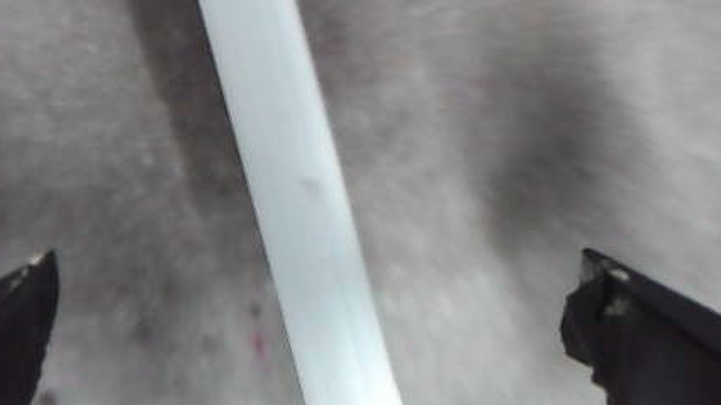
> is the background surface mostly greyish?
Yes, it's mostly grey with some darker patches.
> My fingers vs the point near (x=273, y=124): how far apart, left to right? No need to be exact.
1 cm to the left
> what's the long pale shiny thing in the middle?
It looks like a flat, straight strip or bar, possibly metal.
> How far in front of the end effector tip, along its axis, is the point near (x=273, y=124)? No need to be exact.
around 3 cm
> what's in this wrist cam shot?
A pale silvery strip runs diagonally over a blurry grey surface, with dark gripper fingers at the left and right edges.
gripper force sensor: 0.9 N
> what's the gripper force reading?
0.9 N
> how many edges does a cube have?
A cube has 12 edges.
